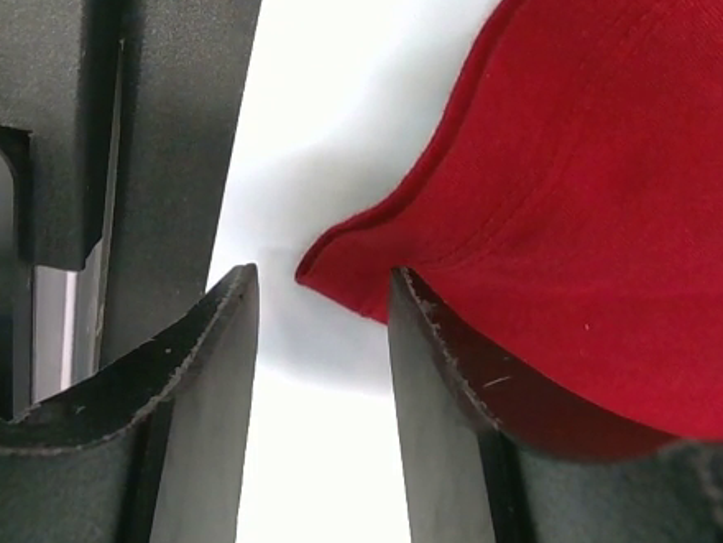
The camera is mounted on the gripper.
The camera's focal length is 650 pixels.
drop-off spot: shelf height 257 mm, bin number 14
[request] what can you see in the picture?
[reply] there's a red piece of stitched fabric, a white surface, two dark gripper fingers and a dark grey object with a shiny metallic-looking strip on the left.
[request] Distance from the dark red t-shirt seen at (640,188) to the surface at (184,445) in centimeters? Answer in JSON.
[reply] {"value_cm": 12.4}
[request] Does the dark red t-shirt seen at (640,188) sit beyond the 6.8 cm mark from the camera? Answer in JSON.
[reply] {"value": true}
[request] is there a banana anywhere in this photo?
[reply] no, there's no banana in view.
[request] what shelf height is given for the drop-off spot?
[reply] the shelf height given is 257 mm.
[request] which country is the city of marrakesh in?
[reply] morocco
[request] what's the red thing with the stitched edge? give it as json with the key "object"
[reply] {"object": "piece of red fabric"}
